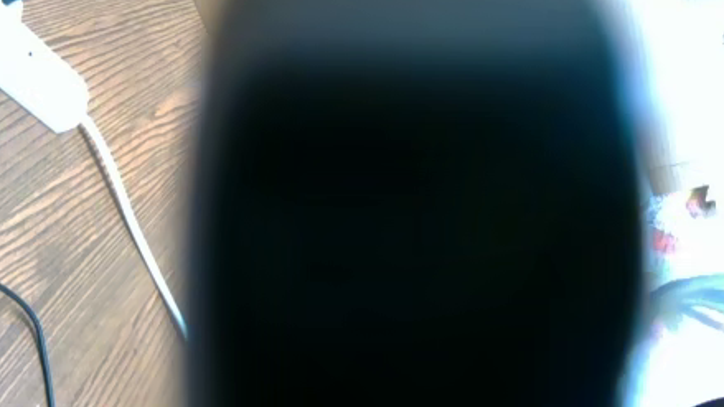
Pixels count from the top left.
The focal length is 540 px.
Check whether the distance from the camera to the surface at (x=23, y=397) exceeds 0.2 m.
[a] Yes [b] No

a

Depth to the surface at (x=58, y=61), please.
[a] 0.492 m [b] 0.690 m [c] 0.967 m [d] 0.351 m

a

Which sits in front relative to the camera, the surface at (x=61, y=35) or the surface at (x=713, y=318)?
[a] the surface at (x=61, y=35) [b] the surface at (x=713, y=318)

a

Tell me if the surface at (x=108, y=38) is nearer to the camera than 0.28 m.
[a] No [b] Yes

a

